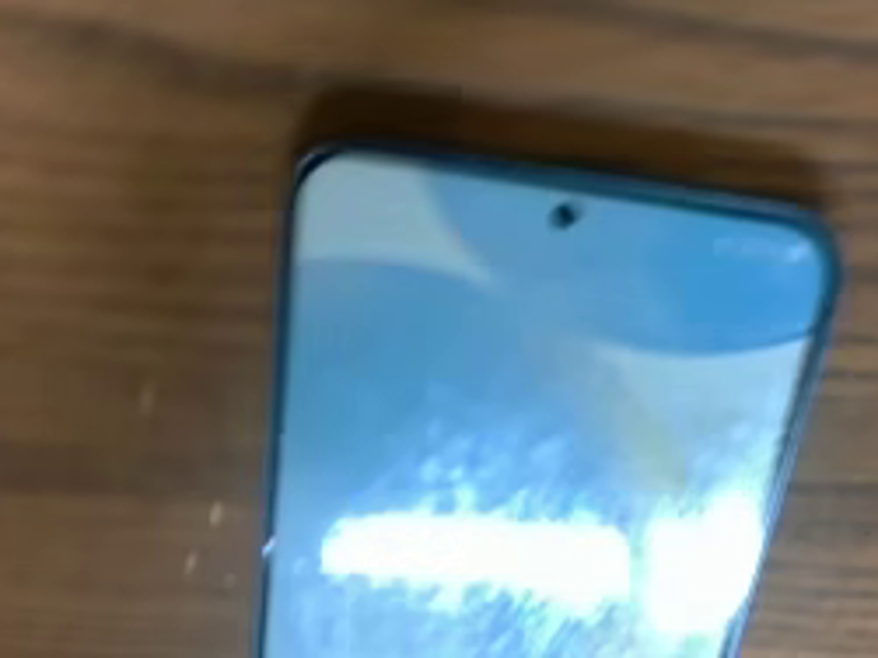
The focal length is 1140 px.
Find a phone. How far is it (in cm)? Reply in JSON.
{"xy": [550, 320], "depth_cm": 15.8}
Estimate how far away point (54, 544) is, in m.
0.190
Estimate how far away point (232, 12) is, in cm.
15.2
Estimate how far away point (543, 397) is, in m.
0.162
